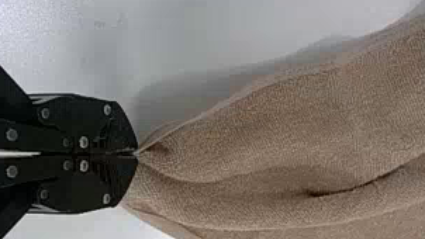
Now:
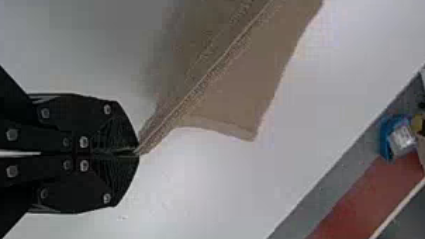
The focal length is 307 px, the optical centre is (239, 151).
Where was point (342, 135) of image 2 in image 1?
out of view
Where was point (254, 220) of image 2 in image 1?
out of view
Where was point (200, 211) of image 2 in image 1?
out of view
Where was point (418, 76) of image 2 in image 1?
out of view
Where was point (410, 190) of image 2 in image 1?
out of view
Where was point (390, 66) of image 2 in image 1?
out of view
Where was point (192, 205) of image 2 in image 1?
out of view
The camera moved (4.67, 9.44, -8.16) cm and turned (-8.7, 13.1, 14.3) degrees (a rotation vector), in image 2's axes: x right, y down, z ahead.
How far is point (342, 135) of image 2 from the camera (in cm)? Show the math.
In image 1: out of view, so can't triangulate
Estimated depth ≈ 54.5 cm
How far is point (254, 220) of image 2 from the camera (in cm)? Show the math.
In image 1: out of view, so can't triangulate
Estimated depth ≈ 52.8 cm
